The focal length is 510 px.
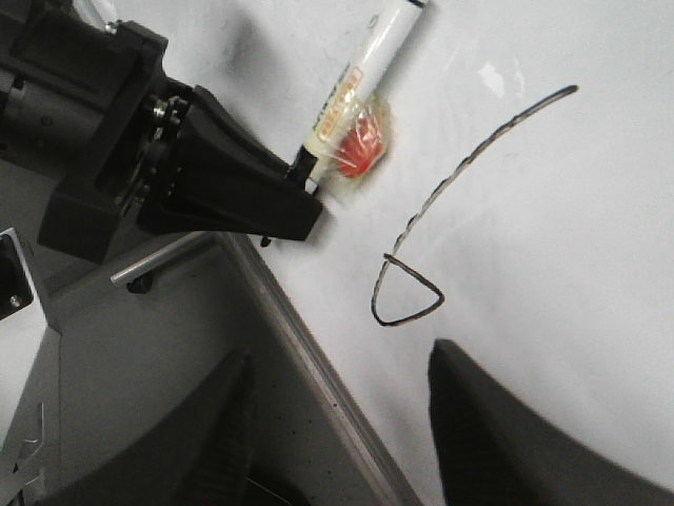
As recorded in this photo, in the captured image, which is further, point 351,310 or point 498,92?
point 351,310

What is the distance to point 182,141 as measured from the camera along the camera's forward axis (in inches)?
8.09

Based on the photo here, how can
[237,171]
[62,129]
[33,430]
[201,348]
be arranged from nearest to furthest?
[62,129] → [237,171] → [33,430] → [201,348]

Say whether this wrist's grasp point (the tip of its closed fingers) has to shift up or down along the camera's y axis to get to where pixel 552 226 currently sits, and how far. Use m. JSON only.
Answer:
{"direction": "up", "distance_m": 0.038}

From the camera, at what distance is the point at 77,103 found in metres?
0.191

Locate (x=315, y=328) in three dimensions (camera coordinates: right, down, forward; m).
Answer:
(-0.014, 0.046, 0.273)

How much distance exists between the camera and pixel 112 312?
1.329m

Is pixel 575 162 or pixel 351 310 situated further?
pixel 351 310

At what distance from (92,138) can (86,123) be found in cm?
2.6

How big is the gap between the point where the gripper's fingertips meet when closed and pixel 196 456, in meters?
0.050

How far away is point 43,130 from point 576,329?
208mm

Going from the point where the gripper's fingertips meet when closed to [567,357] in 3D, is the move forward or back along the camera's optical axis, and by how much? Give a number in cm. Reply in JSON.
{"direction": "forward", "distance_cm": 6.9}

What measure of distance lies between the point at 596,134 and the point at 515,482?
0.471ft

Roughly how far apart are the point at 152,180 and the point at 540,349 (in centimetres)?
16.5

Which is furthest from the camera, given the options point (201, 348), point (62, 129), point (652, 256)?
point (201, 348)

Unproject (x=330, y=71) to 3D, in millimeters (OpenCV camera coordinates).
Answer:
(-6, -85, 259)

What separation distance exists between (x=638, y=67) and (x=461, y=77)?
6.4 centimetres

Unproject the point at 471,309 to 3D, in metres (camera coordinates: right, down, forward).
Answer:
(0.053, 0.027, 0.211)

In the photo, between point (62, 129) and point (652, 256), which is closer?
point (652, 256)

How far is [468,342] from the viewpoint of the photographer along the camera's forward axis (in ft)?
0.698

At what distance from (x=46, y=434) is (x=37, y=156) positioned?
335mm

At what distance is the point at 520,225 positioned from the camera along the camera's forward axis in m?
0.195

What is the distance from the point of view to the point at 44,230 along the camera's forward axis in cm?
16.9

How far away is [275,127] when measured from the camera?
0.955ft

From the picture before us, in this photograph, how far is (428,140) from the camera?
0.725 ft

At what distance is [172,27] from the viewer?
1.214ft

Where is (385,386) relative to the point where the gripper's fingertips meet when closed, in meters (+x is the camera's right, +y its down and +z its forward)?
(0.020, 0.036, 0.127)
